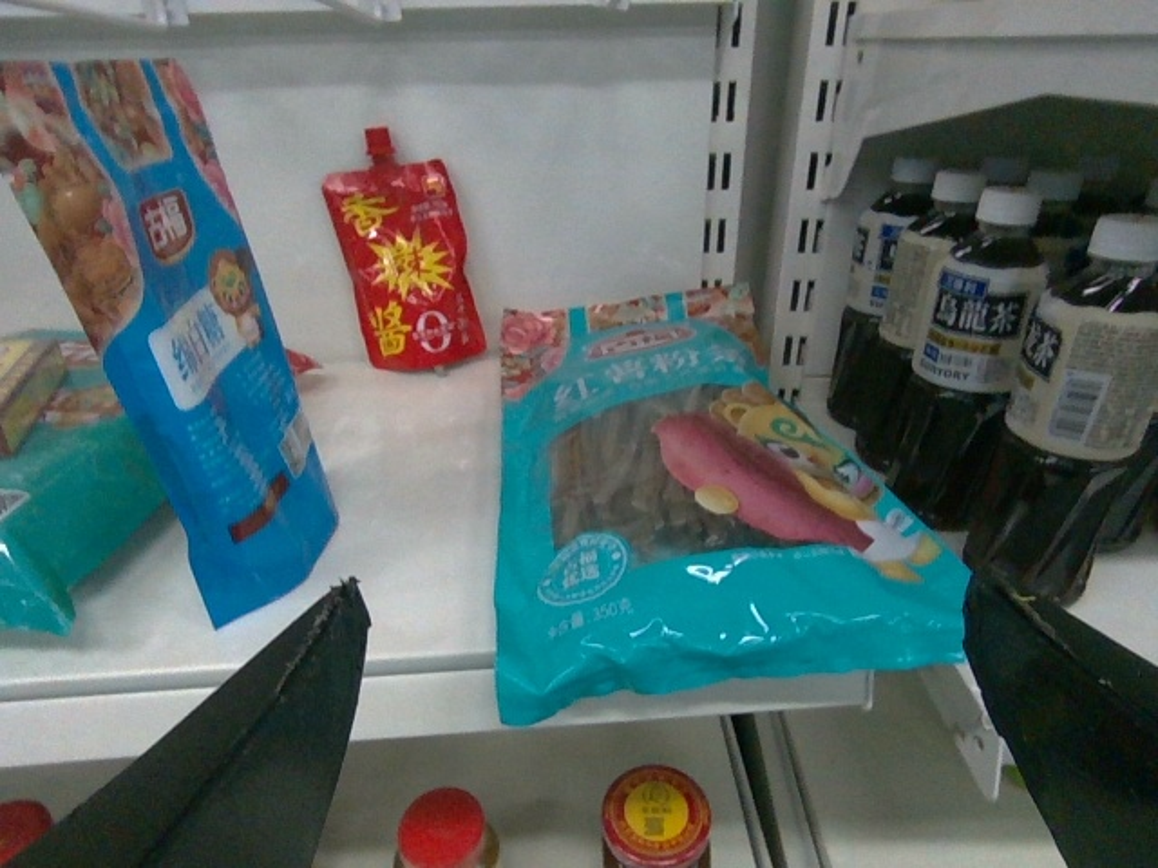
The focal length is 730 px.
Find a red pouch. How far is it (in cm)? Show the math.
Location: (395, 217)
Edges: (370, 128), (437, 367)
Size in pixels = sqrt((437 - 370)**2 + (367 - 128)**2) = 248 px
Physical size ~ 17.5 cm
Distance = focal length * physical size / size in pixels = 730 * 17.5 / 248 = 51.5 cm
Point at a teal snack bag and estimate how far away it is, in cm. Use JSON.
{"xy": [111, 167], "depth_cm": 25.6}
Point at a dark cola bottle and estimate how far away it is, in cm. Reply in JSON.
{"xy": [990, 279], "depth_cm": 39.0}
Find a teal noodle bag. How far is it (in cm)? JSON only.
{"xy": [693, 541], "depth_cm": 31.1}
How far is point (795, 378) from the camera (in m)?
0.640
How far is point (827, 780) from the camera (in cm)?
56.8
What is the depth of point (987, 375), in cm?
41.1
